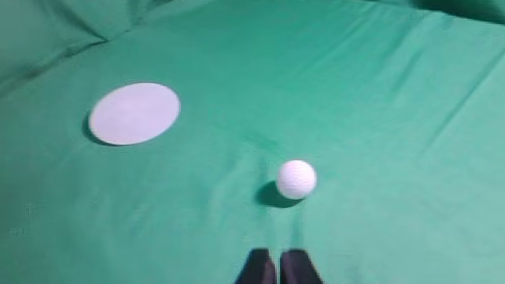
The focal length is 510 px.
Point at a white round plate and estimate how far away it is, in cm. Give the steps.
Pixel: (136, 111)
Edge pixels: (90, 126), (179, 101)
Span in pixels = √((179 − 90)² + (126 − 101)²) = 92 px
Actual span ≈ 12.1 cm
Distance from the camera = focal length × actual span / span in pixels = 510 × 12.1 / 92 = 67.1 cm
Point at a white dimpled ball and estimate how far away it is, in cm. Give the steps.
Pixel: (297, 179)
Edge pixels: (277, 179), (316, 179)
Span in pixels = 316 − 277 = 39 px
Actual span ≈ 3.9 cm
Distance from the camera = focal length × actual span / span in pixels = 510 × 3.9 / 39 = 51.0 cm
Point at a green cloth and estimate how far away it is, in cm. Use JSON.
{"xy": [452, 225], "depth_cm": 47.0}
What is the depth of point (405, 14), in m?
0.787
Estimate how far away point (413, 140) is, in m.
0.566
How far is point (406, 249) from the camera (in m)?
0.459
